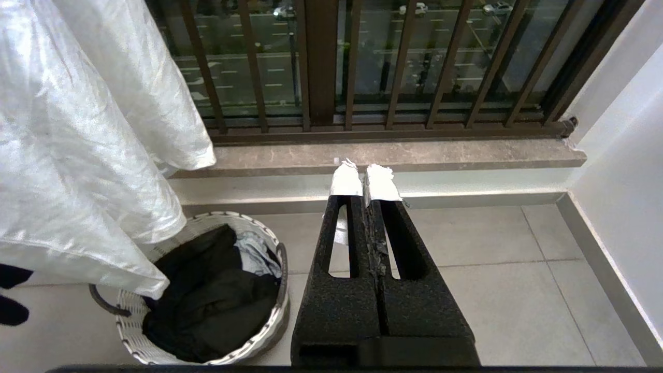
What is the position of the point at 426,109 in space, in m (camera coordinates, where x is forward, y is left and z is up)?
(1.016, -0.277, 0.230)

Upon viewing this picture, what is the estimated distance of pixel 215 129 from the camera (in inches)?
39.83

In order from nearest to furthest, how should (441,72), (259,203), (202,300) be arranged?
(202,300) → (441,72) → (259,203)

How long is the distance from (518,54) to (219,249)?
0.934 metres

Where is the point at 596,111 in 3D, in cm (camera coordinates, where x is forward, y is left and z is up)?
(92.2, -72.6, 20.6)

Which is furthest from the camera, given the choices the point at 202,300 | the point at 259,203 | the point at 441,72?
the point at 259,203

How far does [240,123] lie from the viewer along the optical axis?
1.030m

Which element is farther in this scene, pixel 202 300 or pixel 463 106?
pixel 463 106

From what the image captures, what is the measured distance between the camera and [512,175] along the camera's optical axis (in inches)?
43.01

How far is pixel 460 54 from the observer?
882mm

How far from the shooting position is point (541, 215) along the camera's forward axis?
3.880 ft

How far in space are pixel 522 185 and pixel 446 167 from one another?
1.069 ft

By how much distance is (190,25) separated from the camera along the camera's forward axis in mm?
789

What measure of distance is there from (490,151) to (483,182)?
0.432ft

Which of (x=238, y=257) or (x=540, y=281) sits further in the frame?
(x=540, y=281)

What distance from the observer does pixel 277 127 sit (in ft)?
3.413

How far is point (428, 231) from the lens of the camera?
115.2 cm

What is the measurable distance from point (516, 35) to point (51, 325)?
4.955ft

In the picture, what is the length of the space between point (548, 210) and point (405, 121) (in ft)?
2.087

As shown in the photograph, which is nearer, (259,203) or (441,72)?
(441,72)

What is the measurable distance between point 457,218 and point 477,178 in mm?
165

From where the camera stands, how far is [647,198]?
2.911 feet

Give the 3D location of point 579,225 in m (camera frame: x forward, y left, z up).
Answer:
(1.100, -0.810, -0.132)
